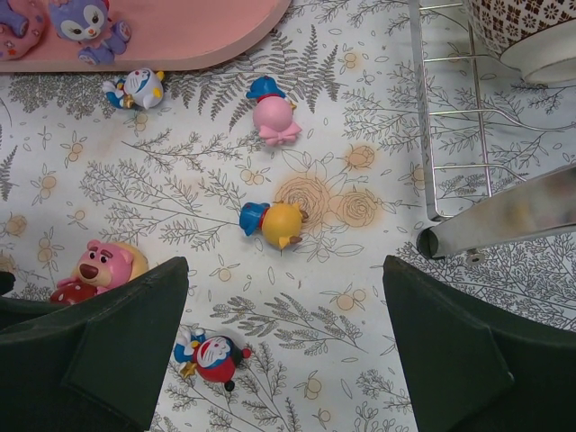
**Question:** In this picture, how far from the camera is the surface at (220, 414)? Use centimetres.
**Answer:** 24.3 centimeters.

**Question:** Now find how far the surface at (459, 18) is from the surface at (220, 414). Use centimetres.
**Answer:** 34.5 centimeters.

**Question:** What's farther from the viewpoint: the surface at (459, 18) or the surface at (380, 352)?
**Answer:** The surface at (459, 18).

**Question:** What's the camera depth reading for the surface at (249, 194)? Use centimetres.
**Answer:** 26.9 centimeters.

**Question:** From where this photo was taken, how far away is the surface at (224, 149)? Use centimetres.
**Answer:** 27.9 centimeters.

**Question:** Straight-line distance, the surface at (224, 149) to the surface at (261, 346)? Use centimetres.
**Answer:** 15.0 centimeters.

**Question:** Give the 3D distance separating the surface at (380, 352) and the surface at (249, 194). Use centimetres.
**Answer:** 14.5 centimeters.

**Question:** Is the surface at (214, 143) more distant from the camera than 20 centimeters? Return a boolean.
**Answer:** True

